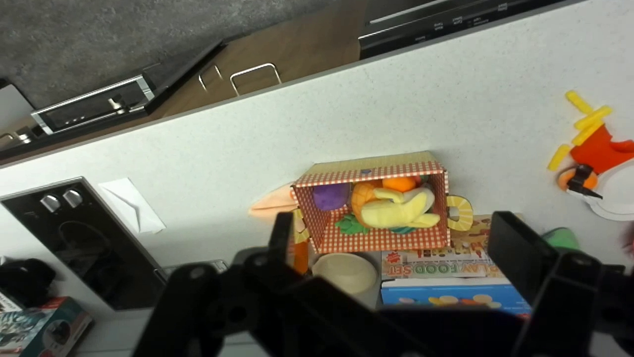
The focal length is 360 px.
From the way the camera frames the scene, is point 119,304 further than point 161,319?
Yes

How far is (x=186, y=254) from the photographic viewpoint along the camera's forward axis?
97.9cm

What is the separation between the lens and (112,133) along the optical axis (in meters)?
0.807

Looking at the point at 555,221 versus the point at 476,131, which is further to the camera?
the point at 555,221

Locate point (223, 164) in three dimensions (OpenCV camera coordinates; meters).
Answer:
(-0.205, -0.031, 0.782)

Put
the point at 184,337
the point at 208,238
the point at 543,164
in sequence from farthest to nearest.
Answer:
the point at 208,238 → the point at 543,164 → the point at 184,337

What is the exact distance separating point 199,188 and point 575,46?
29.44 inches

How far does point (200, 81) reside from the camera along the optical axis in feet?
3.078

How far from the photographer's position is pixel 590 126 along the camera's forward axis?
0.602 metres

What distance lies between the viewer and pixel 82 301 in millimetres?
1208

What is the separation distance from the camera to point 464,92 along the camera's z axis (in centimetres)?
61.5

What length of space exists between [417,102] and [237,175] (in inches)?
15.95

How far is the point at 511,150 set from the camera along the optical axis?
0.668 m

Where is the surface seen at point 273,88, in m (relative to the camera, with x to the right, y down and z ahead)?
(-0.083, -0.169, 0.674)

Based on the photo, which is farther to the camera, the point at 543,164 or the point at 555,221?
the point at 555,221

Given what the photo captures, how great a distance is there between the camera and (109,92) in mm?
1011

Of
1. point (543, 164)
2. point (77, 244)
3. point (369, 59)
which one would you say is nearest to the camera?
point (369, 59)

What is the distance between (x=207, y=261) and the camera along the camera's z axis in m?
0.983

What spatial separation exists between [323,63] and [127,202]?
22.93 inches

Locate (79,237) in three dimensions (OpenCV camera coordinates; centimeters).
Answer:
(-65.7, 16.0, 99.8)

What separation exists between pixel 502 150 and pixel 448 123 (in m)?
0.117

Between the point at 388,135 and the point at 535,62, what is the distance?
0.850 ft

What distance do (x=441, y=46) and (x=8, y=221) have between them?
1196mm
